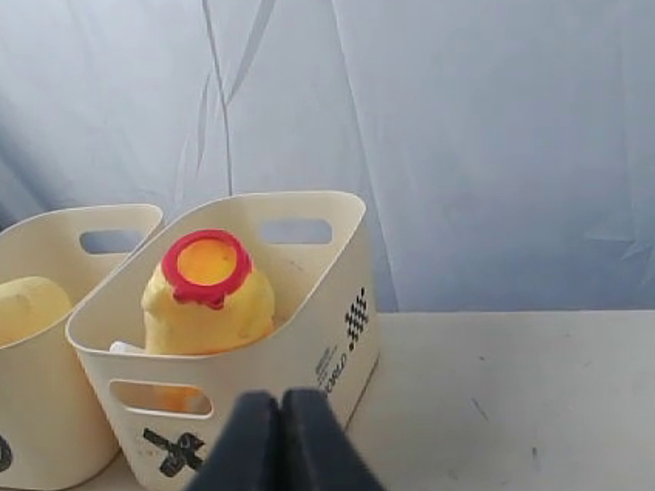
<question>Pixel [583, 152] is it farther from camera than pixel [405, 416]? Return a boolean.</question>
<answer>true</answer>
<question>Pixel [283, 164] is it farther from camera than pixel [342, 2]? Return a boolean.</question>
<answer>true</answer>
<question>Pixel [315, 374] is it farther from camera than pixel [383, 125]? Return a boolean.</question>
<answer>false</answer>
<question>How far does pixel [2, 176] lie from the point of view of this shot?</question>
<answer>1097 millimetres</answer>
